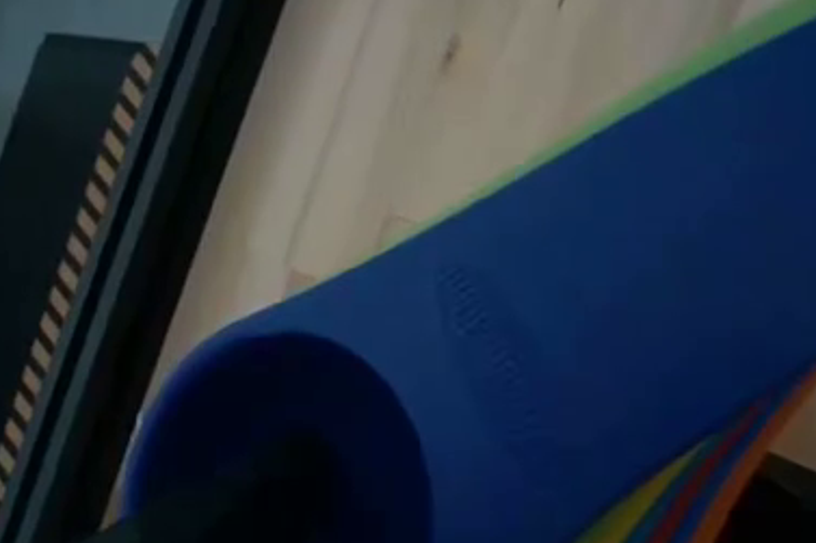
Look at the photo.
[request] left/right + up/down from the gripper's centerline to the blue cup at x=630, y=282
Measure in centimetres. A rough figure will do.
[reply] 1 centimeter to the right / 4 centimeters up
